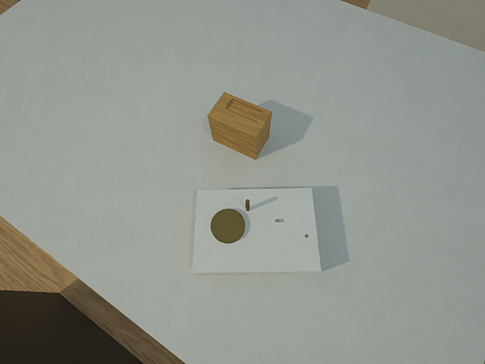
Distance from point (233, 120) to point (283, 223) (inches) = 6.2
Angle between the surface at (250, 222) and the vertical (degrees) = 90
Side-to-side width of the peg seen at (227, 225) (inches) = 1.7
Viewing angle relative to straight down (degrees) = 23
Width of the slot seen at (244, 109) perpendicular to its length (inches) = 0.8
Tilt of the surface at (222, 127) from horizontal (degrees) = 90
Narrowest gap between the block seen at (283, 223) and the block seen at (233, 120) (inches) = 2.6
